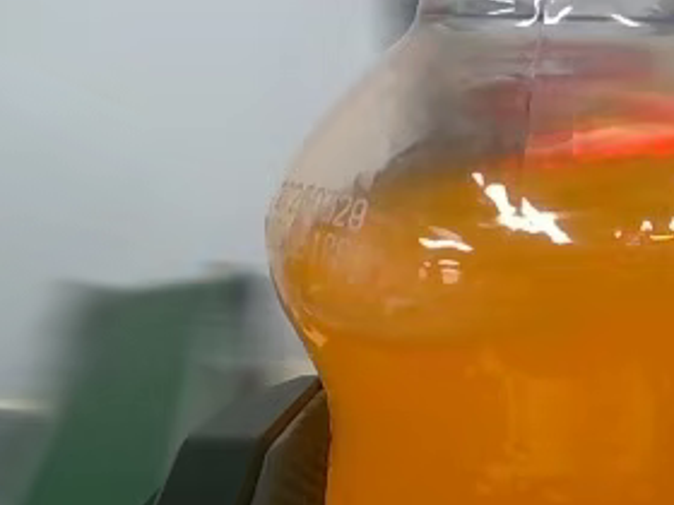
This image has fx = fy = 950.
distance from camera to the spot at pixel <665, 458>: 9 cm
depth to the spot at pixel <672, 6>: 9 cm
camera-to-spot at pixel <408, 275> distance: 9 cm
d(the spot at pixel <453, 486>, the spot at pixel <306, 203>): 3 cm
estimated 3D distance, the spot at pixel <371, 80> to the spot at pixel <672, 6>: 3 cm
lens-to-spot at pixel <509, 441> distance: 9 cm
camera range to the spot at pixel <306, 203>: 10 cm
